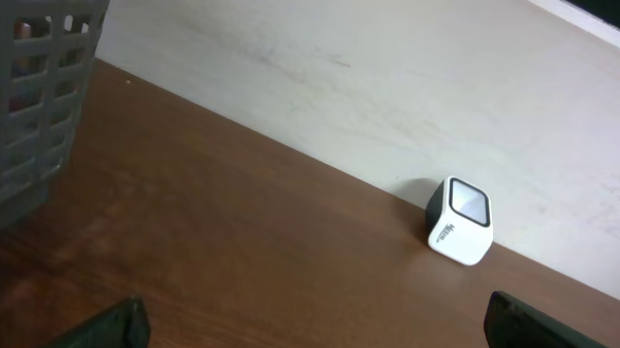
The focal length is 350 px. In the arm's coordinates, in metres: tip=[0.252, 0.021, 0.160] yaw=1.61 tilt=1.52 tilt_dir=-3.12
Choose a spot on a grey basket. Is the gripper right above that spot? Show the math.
Grey basket: pixel (39, 33)
Where the gripper would land: below the image
Error right in the image ~ -0.174 m
Error up in the image ~ 0.151 m
Image right, in the arm's axes = (cos(yaw), sin(yaw)) = (cos(1.61), sin(1.61)) = (-0.039, 0.999)
Image up, in the arm's axes = (-sin(yaw), cos(yaw)) = (-0.999, -0.039)
Move = error right * image right + error up * image up = -0.174 * (-0.039, 0.999) + 0.151 * (-0.999, -0.039) = (-0.144, -0.180) m
New position = tip + move = (0.252, 0.021) + (-0.144, -0.180) = (0.108, -0.159) m
Distance to move = sqrt((-0.144)**2 + (-0.180)**2) = 0.231 m
Lined up (within 0.02 m)? 0.231 >= 0.02, so no
